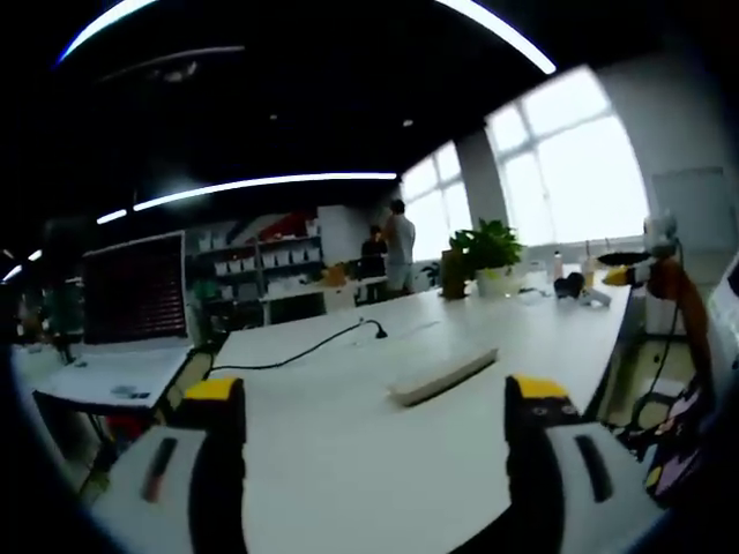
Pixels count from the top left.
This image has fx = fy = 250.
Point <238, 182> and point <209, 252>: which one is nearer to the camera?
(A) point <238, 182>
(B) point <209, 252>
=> A
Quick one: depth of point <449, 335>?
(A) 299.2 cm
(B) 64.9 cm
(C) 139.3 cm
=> B
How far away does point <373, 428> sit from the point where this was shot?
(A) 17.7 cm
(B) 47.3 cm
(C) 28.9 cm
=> C
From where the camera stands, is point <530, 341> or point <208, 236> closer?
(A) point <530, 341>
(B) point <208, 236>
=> A
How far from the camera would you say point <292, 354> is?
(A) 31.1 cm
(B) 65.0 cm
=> B
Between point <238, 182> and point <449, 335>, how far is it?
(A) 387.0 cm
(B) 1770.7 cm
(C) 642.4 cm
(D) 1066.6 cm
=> A
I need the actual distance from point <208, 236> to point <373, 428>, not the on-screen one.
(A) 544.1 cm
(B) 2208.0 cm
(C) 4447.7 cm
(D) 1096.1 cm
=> A
